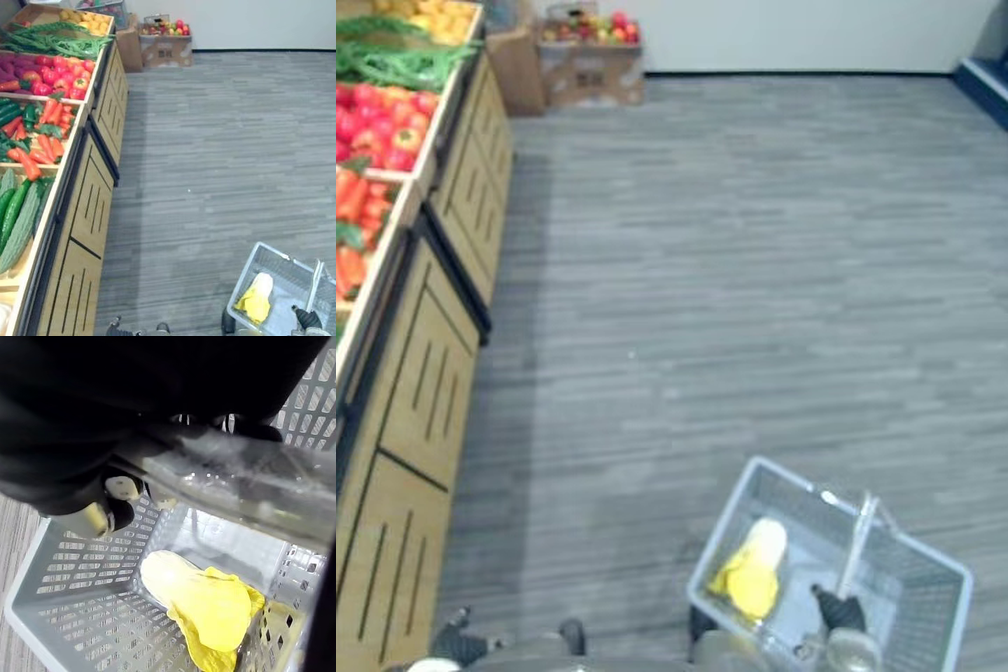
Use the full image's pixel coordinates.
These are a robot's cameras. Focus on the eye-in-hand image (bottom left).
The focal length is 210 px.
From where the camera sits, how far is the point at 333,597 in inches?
2.00

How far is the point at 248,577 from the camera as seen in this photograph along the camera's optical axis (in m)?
0.30

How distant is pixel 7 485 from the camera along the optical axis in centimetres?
6.6

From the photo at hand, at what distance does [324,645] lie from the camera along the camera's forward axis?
0.05 m

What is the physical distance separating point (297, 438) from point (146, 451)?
0.23 m

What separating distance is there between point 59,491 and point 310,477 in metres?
0.07

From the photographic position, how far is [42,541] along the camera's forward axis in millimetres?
231

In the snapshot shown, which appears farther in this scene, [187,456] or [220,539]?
[220,539]

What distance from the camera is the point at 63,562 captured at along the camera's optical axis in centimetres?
24.9

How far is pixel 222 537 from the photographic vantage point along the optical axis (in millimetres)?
336

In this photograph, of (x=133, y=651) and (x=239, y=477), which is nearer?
(x=239, y=477)

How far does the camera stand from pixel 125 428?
0.06m

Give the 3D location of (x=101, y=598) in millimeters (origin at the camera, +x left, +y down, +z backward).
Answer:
(89, 128, -279)

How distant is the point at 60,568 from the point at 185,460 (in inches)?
9.51

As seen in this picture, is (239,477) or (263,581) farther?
(263,581)

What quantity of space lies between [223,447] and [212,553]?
11.51 inches

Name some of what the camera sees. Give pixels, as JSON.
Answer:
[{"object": "vegetable", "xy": [209, 607]}]

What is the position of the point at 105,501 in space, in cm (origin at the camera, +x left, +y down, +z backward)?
(2.7, -0.1, -9.1)
